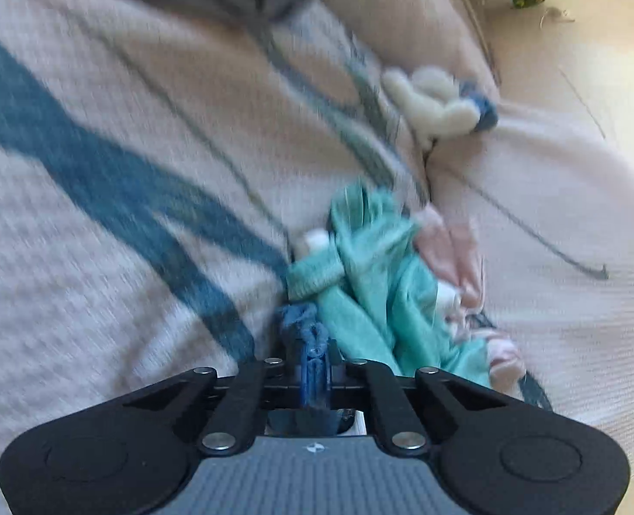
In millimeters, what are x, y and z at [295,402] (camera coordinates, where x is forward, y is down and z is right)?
(94, 45, -7)

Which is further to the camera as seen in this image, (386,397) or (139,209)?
(139,209)

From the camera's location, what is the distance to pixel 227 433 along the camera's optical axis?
62 mm

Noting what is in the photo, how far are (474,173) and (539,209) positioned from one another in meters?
0.097

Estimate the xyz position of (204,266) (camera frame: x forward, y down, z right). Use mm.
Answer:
(132, 3, -48)

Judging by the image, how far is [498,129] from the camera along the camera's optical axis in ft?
1.197

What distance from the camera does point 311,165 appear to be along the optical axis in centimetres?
18.8

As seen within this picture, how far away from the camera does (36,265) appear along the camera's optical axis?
7.5 cm

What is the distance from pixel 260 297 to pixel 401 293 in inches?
3.80

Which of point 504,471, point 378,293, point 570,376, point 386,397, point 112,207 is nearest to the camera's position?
point 504,471

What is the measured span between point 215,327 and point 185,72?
0.114 m

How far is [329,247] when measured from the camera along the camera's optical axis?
182mm

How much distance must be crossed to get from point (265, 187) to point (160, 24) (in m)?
0.097

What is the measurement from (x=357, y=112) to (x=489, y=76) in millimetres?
350

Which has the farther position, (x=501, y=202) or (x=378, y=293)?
(x=501, y=202)

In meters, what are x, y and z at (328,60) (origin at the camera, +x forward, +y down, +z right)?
(0.198, -0.138, 0.008)

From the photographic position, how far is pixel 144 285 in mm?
109

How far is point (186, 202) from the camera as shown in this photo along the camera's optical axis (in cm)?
12.5

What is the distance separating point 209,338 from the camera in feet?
0.444

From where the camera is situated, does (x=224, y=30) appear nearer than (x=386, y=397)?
No

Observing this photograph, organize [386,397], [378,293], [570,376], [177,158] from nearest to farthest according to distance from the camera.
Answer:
[386,397] < [177,158] < [378,293] < [570,376]

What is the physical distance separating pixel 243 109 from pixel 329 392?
0.427 ft

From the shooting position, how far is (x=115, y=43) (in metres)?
0.088
